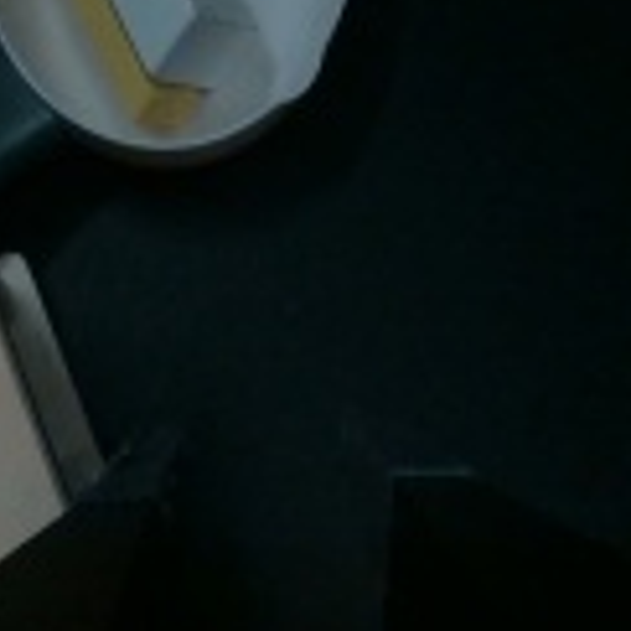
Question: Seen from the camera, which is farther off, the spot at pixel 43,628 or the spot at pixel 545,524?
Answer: spot at pixel 545,524

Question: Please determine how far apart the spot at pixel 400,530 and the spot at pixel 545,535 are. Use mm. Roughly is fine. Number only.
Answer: 21

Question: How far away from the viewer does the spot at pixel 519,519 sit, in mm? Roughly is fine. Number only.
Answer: 106

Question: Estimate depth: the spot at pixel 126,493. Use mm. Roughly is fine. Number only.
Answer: 115

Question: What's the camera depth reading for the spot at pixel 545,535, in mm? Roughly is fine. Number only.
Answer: 102

